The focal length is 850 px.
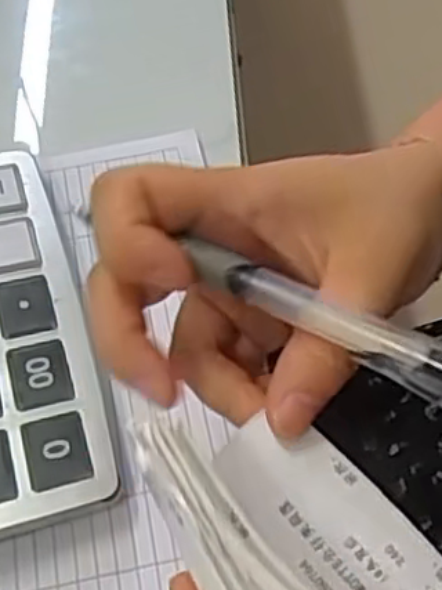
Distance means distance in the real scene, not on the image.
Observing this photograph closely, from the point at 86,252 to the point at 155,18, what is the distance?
158mm

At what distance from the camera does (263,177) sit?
9.44 inches

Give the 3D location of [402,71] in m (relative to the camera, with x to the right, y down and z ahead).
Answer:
(0.392, -0.482, 1.784)

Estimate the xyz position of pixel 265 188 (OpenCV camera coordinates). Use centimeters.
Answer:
(1.3, -3.0, 23.6)

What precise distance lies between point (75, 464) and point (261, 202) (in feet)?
0.397

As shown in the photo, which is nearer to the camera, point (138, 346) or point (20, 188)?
point (138, 346)

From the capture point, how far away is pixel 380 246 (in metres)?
0.230

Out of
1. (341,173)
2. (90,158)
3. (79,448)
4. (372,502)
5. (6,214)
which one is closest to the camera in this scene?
(372,502)

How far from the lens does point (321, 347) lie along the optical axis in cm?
22.5

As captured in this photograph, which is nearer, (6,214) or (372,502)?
(372,502)

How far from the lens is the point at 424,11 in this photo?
5.710ft

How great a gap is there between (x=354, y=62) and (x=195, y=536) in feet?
5.467

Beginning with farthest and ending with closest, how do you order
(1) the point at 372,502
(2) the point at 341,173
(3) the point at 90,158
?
(3) the point at 90,158
(2) the point at 341,173
(1) the point at 372,502

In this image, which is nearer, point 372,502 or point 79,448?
point 372,502

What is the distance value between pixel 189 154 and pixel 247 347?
15.5cm

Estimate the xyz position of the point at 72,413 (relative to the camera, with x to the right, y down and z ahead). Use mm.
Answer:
(-52, 41, 308)

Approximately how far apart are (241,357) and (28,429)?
86 millimetres

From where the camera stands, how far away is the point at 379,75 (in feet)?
5.834

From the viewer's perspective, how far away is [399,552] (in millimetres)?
218

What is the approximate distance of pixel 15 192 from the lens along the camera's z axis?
1.163 feet

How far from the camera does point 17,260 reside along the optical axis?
13.30 inches

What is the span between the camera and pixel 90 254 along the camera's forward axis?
1.198 ft
